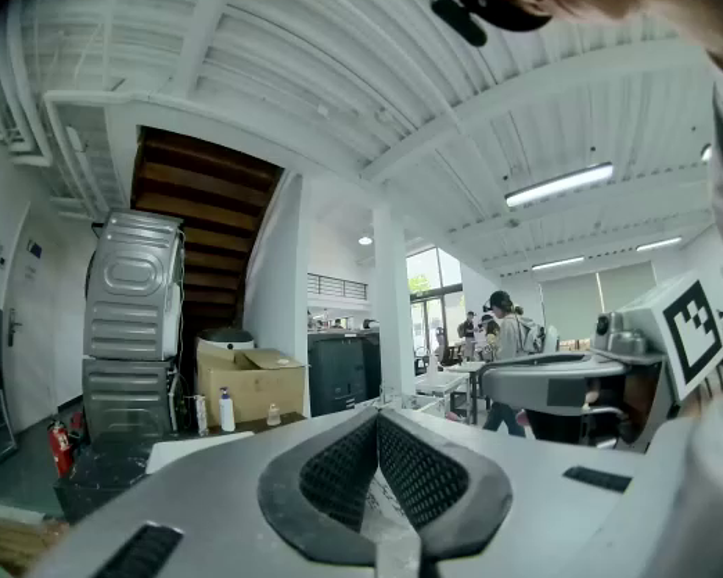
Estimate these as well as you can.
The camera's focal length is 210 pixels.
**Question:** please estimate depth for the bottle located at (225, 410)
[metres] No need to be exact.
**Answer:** 0.77

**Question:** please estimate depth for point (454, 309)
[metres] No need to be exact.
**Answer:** 4.46

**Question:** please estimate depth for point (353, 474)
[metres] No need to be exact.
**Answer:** 0.07

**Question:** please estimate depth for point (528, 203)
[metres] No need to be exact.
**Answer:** 2.28

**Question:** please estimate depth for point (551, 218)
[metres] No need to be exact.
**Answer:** 2.56

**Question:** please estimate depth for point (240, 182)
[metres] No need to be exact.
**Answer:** 1.72

